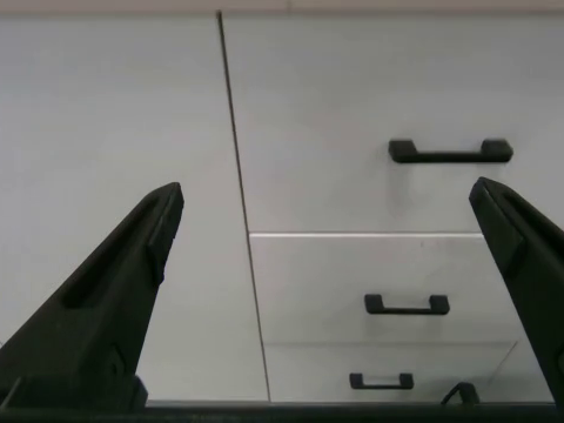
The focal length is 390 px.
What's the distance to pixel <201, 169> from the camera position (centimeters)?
The range from the camera to pixel <201, 169> is 32.9 cm.
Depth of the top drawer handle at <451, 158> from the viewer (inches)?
The distance between the lens and the top drawer handle at <451, 158> is 11.8 in.
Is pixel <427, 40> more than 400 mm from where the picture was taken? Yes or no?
no
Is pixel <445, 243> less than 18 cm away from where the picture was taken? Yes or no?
no
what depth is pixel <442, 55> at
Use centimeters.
Pixel <442, 55> lies at roughly 26.2 cm from the camera.
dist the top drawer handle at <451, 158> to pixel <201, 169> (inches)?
The distance from the top drawer handle at <451, 158> to pixel <201, 169> is 8.1 in.
